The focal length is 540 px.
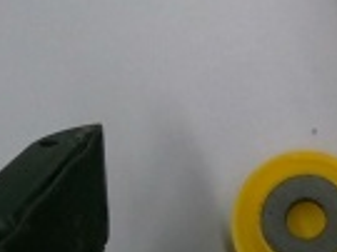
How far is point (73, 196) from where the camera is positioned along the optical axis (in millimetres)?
81

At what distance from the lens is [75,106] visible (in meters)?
0.135

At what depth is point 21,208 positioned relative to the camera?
7.0cm

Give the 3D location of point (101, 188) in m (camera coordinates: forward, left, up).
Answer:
(0.092, 0.011, -0.010)

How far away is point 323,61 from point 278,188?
0.034 m

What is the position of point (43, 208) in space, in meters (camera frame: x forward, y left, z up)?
(0.073, 0.015, -0.010)

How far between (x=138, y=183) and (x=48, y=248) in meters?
0.050

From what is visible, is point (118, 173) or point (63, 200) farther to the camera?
point (118, 173)

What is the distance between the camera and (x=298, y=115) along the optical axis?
0.393 ft

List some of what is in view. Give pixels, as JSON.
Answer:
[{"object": "yellow ring", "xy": [305, 223]}]

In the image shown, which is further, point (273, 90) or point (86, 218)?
point (273, 90)

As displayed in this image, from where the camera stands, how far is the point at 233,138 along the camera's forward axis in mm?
122

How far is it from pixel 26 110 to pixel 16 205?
0.071 meters

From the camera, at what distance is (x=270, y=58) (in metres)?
0.126

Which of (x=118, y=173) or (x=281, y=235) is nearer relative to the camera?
(x=281, y=235)

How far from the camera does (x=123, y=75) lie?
0.442 feet

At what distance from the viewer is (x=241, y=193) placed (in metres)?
0.111
